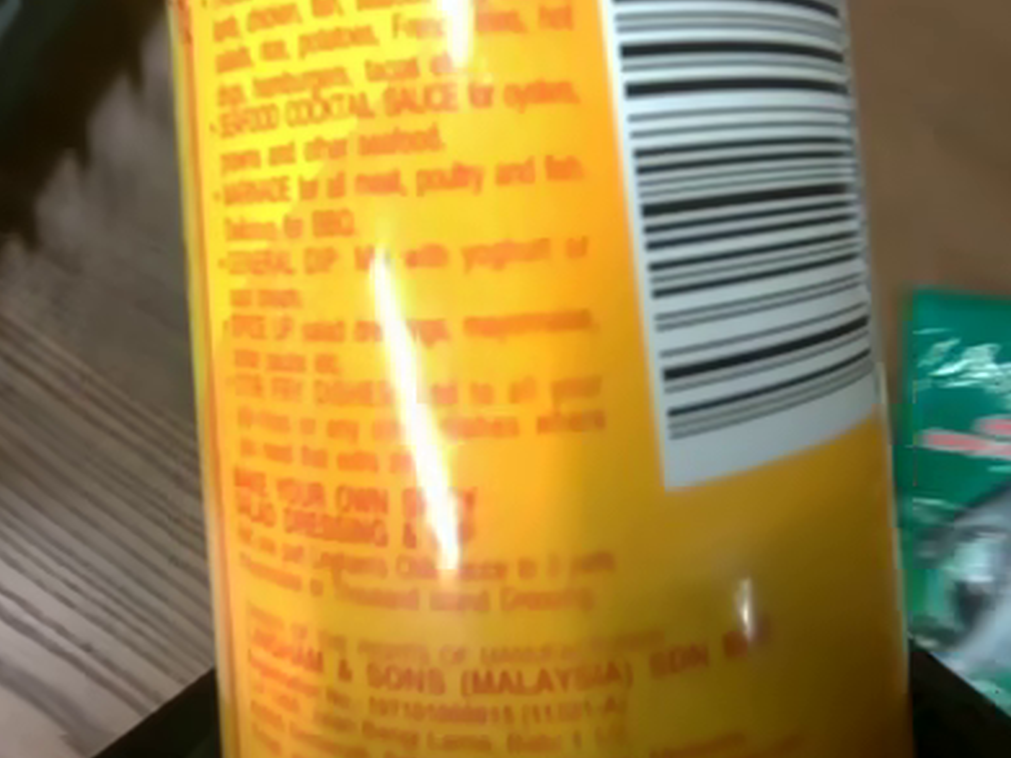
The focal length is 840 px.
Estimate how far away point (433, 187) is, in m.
0.053
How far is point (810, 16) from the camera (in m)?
0.063
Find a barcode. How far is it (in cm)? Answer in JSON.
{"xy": [725, 192], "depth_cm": 5.7}
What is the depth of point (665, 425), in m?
0.055
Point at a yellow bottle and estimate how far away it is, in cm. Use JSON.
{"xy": [505, 373], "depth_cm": 5.3}
